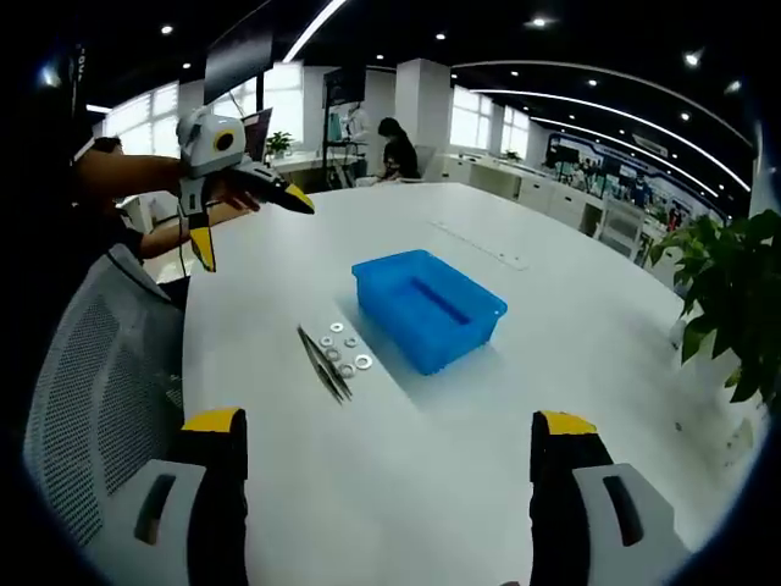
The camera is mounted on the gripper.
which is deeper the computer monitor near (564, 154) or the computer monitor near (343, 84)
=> the computer monitor near (564, 154)
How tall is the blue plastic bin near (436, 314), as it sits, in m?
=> approx. 0.053 meters
